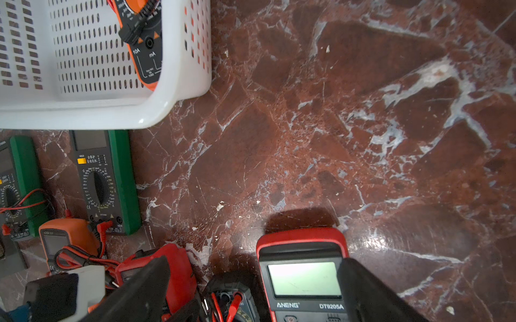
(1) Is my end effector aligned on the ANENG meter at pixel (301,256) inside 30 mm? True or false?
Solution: false
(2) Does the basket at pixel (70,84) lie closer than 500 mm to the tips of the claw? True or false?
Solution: true
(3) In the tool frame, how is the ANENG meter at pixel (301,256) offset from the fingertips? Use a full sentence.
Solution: The TCP reaches the ANENG meter at pixel (301,256) after a tool-frame translation of 5 cm to the right, 6 cm down and 5 cm forward.
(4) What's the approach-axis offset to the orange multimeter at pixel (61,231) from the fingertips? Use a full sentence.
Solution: Looking down the gripper's axis, the fingertips are behind the orange multimeter at pixel (61,231) by 13 cm.
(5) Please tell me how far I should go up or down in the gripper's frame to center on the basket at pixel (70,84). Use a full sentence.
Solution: In the end effector's frame, the vertical correction needed to align with the basket at pixel (70,84) is 6 cm up.
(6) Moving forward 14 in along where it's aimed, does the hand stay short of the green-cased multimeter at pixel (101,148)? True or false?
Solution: false
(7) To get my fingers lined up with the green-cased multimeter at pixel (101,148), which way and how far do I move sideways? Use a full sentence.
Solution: The lateral shift required before the jaws line up with the green-cased multimeter at pixel (101,148) is 20 cm to the left.
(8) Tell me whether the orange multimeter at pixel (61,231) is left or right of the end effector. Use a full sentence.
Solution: With respect to the fingers, the orange multimeter at pixel (61,231) is located on the left.
